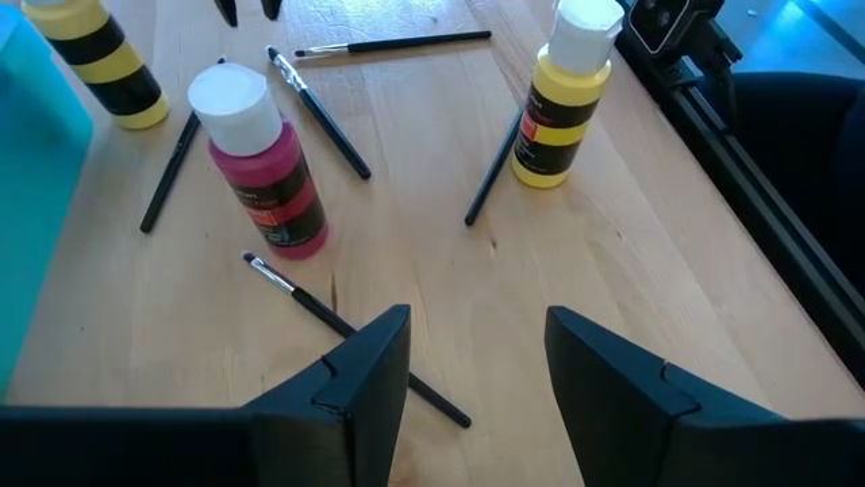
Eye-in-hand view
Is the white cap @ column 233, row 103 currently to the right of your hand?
no
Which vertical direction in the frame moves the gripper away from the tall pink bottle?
down
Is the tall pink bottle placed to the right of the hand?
no
